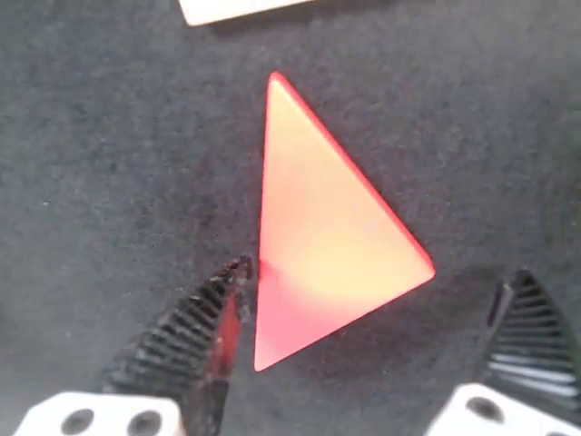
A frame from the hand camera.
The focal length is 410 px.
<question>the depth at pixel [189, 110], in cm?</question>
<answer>~11.2 cm</answer>
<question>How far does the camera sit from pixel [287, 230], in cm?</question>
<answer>~12.3 cm</answer>
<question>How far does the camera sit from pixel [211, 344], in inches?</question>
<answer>~3.6 in</answer>
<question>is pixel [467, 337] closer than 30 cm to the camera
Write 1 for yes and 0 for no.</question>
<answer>1</answer>
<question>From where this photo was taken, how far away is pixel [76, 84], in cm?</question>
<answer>~11.3 cm</answer>
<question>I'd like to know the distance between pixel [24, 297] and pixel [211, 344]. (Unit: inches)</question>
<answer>~4.0 in</answer>
